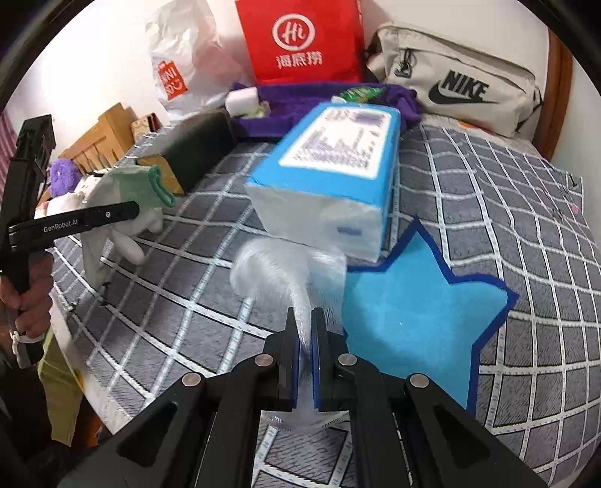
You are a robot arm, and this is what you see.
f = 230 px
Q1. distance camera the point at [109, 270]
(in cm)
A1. 18.8 centimetres

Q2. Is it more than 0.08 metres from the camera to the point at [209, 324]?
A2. Yes

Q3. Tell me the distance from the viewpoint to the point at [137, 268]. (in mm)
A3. 185 millimetres

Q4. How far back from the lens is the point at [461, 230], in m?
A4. 0.157 metres

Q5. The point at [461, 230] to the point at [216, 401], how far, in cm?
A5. 19.6 centimetres

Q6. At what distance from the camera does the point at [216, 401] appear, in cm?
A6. 6.1 centimetres

